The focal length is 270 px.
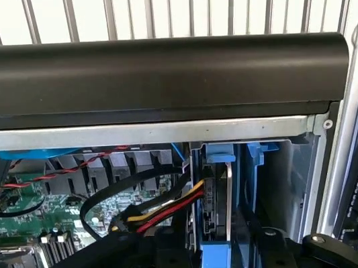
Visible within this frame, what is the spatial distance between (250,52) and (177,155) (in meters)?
0.116

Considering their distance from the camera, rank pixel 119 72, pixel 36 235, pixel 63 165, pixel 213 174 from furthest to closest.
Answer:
pixel 36 235
pixel 63 165
pixel 213 174
pixel 119 72

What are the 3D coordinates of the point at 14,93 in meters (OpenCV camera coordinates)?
(-0.077, -0.019, 0.126)

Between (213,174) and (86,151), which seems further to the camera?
(86,151)

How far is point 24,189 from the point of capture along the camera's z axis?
0.326 meters

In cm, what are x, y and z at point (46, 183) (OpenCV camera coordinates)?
(-11.5, 4.3, 23.5)

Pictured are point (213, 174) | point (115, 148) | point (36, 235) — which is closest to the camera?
point (213, 174)

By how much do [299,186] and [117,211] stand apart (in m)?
0.236

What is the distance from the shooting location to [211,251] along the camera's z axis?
0.181 m

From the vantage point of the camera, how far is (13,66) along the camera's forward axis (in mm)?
125

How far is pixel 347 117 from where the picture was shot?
311mm

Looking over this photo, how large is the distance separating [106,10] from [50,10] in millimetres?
57

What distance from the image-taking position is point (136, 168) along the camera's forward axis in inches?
8.92

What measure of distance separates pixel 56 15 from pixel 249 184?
0.252m

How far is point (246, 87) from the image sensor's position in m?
0.124

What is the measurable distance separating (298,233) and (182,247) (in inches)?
4.53

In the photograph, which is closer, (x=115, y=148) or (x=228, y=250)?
(x=228, y=250)

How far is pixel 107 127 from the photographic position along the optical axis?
0.436 ft

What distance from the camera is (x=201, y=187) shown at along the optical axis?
0.519 feet

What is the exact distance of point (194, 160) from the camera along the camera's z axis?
0.523 ft

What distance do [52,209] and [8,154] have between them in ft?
0.675

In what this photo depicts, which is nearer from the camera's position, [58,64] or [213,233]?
[58,64]

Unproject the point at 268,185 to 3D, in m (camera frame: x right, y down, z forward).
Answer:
(0.081, 0.047, 0.234)
